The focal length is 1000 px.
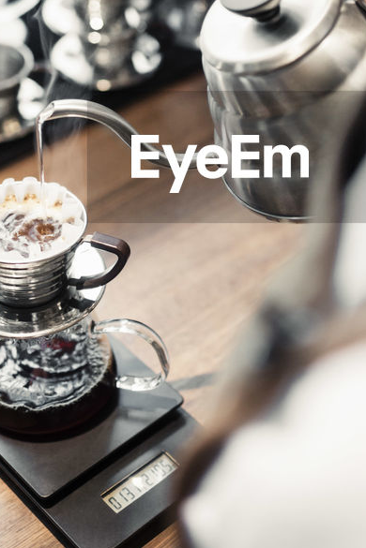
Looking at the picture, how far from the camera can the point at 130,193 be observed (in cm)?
127

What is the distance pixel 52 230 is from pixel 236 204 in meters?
0.40

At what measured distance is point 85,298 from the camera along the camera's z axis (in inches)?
36.3

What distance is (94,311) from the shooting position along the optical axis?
104cm

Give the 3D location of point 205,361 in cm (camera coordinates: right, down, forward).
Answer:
(2, 9, 108)

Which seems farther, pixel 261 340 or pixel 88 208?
pixel 88 208

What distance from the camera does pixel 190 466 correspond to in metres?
0.52

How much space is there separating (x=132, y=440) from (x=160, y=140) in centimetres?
48

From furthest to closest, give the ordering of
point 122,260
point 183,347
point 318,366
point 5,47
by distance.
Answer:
point 5,47 > point 183,347 > point 122,260 > point 318,366

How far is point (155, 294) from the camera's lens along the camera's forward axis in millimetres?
1147

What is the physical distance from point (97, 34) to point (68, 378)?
1.93 ft

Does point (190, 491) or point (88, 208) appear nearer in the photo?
point (190, 491)

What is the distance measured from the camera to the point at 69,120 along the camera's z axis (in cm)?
124

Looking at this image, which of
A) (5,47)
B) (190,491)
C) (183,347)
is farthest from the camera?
(5,47)

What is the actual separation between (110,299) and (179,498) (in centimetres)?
60

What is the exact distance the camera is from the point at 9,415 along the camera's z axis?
0.98m

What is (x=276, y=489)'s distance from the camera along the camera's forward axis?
1.42ft

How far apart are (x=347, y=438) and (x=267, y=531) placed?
6cm

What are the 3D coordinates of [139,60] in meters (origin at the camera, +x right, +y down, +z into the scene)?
(-0.06, -0.31, 1.42)

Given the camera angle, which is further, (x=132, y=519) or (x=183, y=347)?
(x=183, y=347)

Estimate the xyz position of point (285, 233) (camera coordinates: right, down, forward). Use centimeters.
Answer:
(13, -5, 124)

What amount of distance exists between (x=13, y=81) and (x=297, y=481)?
3.15ft

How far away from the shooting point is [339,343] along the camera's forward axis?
41 cm
